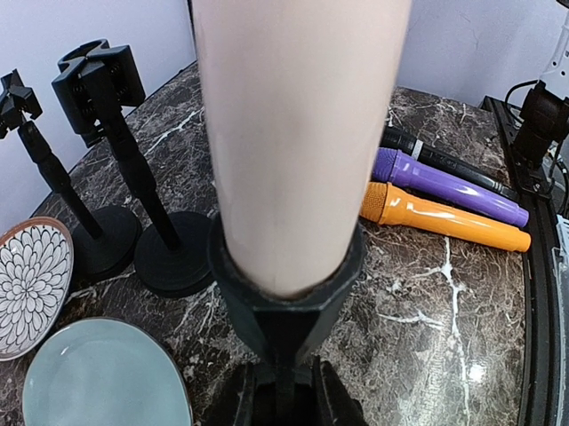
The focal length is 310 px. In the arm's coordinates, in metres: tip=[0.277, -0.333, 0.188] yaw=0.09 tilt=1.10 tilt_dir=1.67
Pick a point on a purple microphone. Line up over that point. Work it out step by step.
Purple microphone: pixel (396, 168)
Spot straight below the gripper: (284, 375)
Error right in the picture ≈ 0.137 m
Error up in the picture ≈ 0.247 m
Picture right, in the arm's axes = (cos(yaw), sin(yaw)) = (cos(0.09), sin(0.09)) = (0.996, 0.090)
Picture up, in the arm's axes = (-sin(yaw), cos(yaw)) = (-0.090, 0.996)
Move = error right × picture right + error up × picture up = 0.137 × (0.996, 0.090) + 0.247 × (-0.090, 0.996) = (0.114, 0.258) m
New position = tip + move = (0.277, -0.333) + (0.114, 0.258) = (0.391, -0.075) m
Length of the move = √(0.114² + 0.258²) = 0.282 m
Already lined up (within 0.02 m)? 0.282 ≥ 0.02, so no
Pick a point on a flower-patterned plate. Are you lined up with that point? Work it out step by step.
Flower-patterned plate: pixel (36, 248)
Spot straight below the gripper: (284, 375)
Error right in the picture ≈ -0.348 m
Error up in the picture ≈ 0.161 m
Picture right, in the arm's axes = (cos(yaw), sin(yaw)) = (cos(0.09), sin(0.09)) = (0.996, 0.090)
Picture up, in the arm's axes = (-sin(yaw), cos(yaw)) = (-0.090, 0.996)
Move = error right × picture right + error up × picture up = -0.348 × (0.996, 0.090) + 0.161 × (-0.090, 0.996) = (-0.361, 0.129) m
New position = tip + move = (0.277, -0.333) + (-0.361, 0.129) = (-0.084, -0.204) m
Length of the move = √((-0.361)² + 0.129²) = 0.383 m
Lined up (within 0.02 m)? 0.383 ≥ 0.02, so no
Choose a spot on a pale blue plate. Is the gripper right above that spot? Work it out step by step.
Pale blue plate: pixel (101, 373)
Spot straight below the gripper: (284, 375)
Error right in the picture ≈ -0.185 m
Error up in the picture ≈ 0.015 m
Picture right, in the arm's axes = (cos(yaw), sin(yaw)) = (cos(0.09), sin(0.09)) = (0.996, 0.090)
Picture up, in the arm's axes = (-sin(yaw), cos(yaw)) = (-0.090, 0.996)
Move = error right × picture right + error up × picture up = -0.185 × (0.996, 0.090) + 0.015 × (-0.090, 0.996) = (-0.186, -0.002) m
New position = tip + move = (0.277, -0.333) + (-0.186, -0.002) = (0.091, -0.335) m
Length of the move = √((-0.186)² + (-0.002)²) = 0.186 m
Lined up (within 0.02 m)? 0.186 ≥ 0.02, so no
